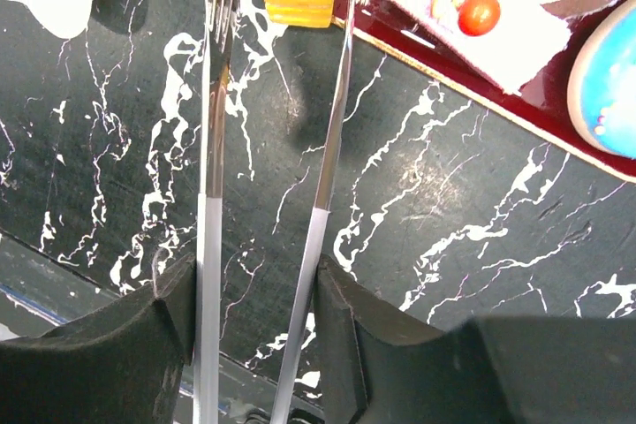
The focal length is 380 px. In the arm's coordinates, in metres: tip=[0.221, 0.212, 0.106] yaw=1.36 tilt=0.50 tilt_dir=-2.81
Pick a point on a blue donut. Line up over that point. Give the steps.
Blue donut: pixel (609, 79)
Where the gripper would land: (303, 179)
Gap right in the picture ~ 0.124 m
Gap up in the picture ~ 0.064 m
Picture right, in the arm's axes = (cos(yaw), sin(yaw)) = (cos(1.36), sin(1.36)) = (0.209, 0.978)
Picture up, in the arm's axes = (-sin(yaw), cos(yaw)) = (-0.978, 0.209)
Move = gap right * picture right + gap up * picture up = 0.124 * (0.209, 0.978) + 0.064 * (-0.978, 0.209) = (-0.037, 0.135) m
Target = tip + move = (0.221, 0.212) + (-0.037, 0.135) = (0.184, 0.347) m
Length of the move = sqrt((-0.037)**2 + 0.135**2) = 0.140 m
Lined up before the move (within 0.02 m)? 0.140 >= 0.02, so no
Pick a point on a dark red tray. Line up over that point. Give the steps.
Dark red tray: pixel (533, 109)
Where the gripper would land: (303, 179)
Gap right in the picture ~ 0.109 m
Gap up in the picture ~ 0.048 m
Picture right, in the arm's axes = (cos(yaw), sin(yaw)) = (cos(1.36), sin(1.36)) = (0.209, 0.978)
Picture up, in the arm's axes = (-sin(yaw), cos(yaw)) = (-0.978, 0.209)
Move = gap right * picture right + gap up * picture up = 0.109 * (0.209, 0.978) + 0.048 * (-0.978, 0.209) = (-0.024, 0.117) m
Target = tip + move = (0.221, 0.212) + (-0.024, 0.117) = (0.197, 0.329) m
Length of the move = sqrt((-0.024)**2 + 0.117**2) = 0.119 m
Lined up before the move (within 0.02 m)? 0.119 >= 0.02, so no
